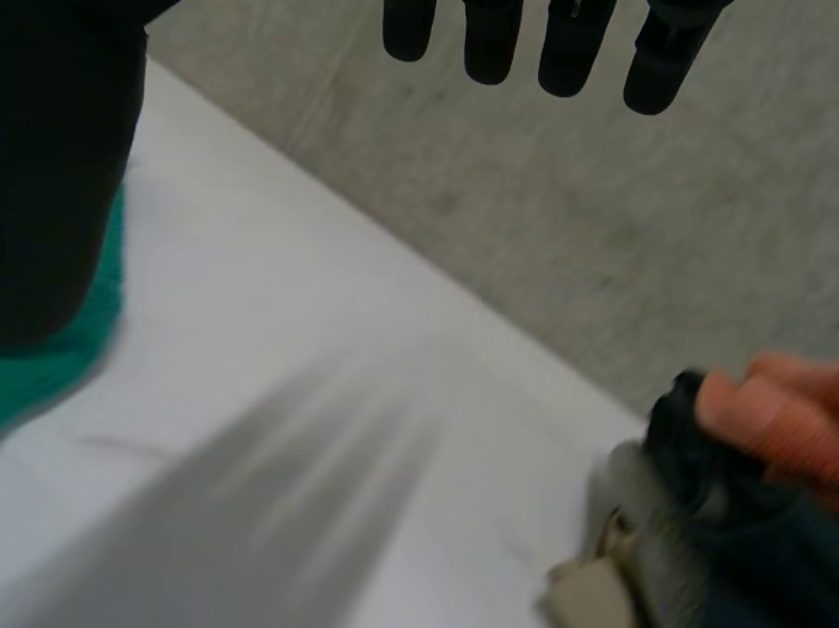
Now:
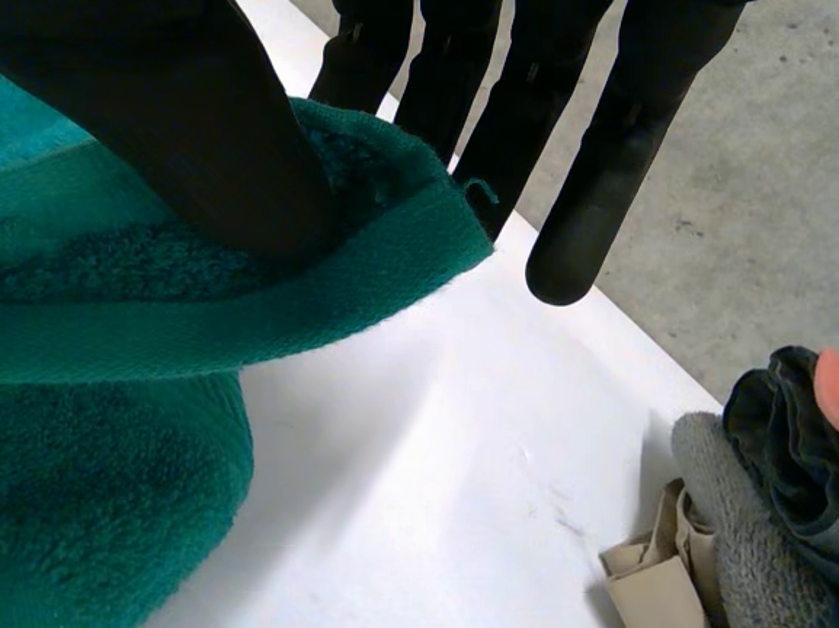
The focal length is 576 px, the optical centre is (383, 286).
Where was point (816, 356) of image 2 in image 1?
[705, 376]
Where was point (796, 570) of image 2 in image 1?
[691, 548]
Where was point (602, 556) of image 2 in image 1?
[550, 571]
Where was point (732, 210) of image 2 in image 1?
[644, 264]
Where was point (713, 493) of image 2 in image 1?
[634, 502]
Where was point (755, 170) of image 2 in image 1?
[657, 228]
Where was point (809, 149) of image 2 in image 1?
[696, 206]
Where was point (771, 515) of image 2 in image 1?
[674, 509]
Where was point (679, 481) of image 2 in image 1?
[618, 507]
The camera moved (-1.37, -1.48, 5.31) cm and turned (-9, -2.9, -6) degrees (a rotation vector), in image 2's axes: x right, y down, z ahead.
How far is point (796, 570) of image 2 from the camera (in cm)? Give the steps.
In image 1: (691, 548)
Lens distortion: small
With the camera's turn undone = (691, 548) rotated by (9, 2.9, 6) degrees = (685, 481)
Disparity in x = 685 − 796 = -111 px
Pixels from centre = 685 − 383 = 302 px
Depth = (focal length × move right − pixels from centre × move ahead) ÷ disparity = (576 × (-1.37) − 302 × 5.31) ÷ (-111) = (-789.12 − 1603.62) ÷ (-111) = -2392.74 ÷ (-111) = 21.6 cm
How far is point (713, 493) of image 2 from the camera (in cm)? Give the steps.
In image 1: (634, 502)
Lens distortion: small
With the camera's turn undone = (634, 502) rotated by (9, 2.9, 6) degrees = (637, 433)
Disparity in x = 637 − 713 = -76 px
Pixels from centre = 637 − 383 = 254 px
Depth = (focal length × move right − pixels from centre × move ahead) ÷ disparity = (576 × (-1.37) − 254 × 5.31) ÷ (-76) = (-789.12 − 1348.74) ÷ (-76) = -2137.86 ÷ (-76) = 28.1 cm
